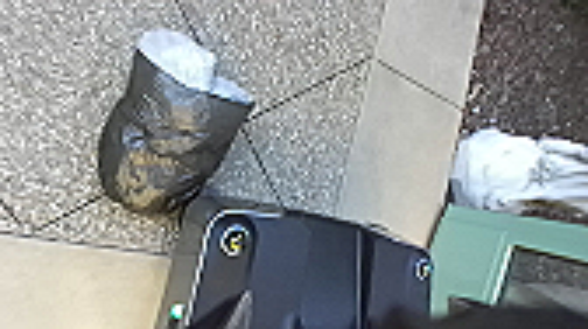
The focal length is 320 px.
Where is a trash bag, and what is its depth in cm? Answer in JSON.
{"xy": [183, 110], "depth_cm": 62.9}
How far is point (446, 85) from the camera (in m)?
1.34
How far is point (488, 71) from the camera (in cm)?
145.5
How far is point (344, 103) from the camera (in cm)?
110.3
